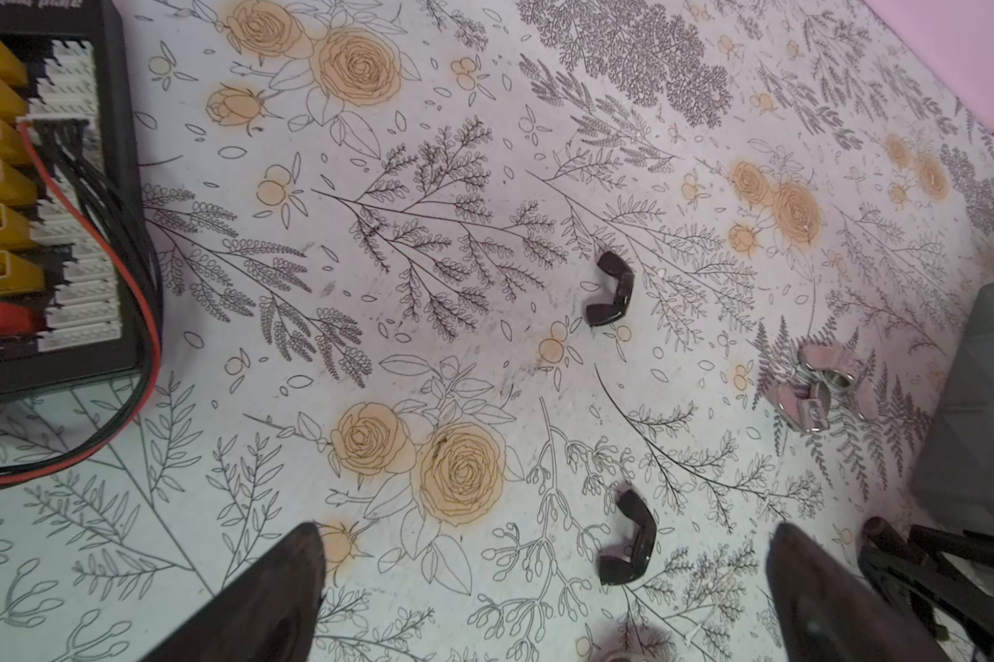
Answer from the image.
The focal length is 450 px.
Prompt: If the gripper moves 8.2 centimetres in the direction it points, is it still short of the black charging board at pixel (38,8), or not?
Response: Yes

Prompt: The black charging board at pixel (38,8) is the target. How far do I shift sideways and vertically to align, in cm? Leave out the unit. Positive means right and down.
Response: (-17.9, -9.9)

